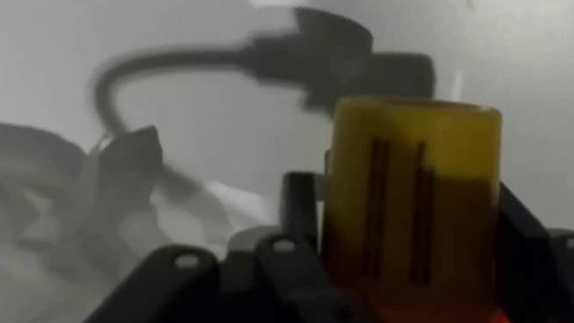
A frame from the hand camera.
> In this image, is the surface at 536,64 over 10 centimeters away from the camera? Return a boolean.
True
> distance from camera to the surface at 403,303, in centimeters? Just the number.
13.8
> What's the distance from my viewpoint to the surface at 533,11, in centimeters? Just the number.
20.1
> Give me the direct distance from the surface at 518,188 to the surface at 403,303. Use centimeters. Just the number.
11.0
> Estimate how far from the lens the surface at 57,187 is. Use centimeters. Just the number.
21.8
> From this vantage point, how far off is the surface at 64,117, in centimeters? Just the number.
21.8
